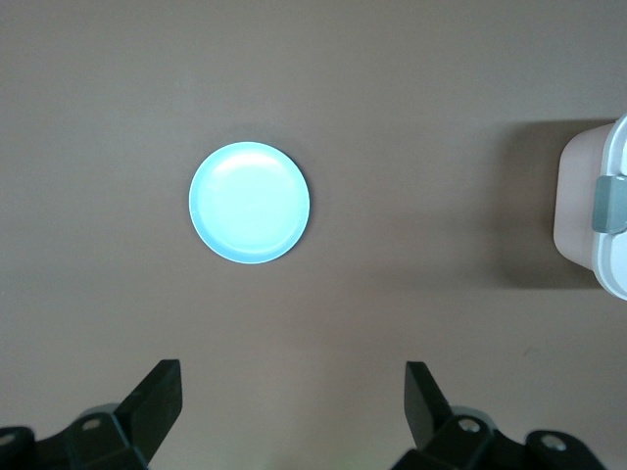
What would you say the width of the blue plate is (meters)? 0.183
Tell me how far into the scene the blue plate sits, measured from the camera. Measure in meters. 0.584
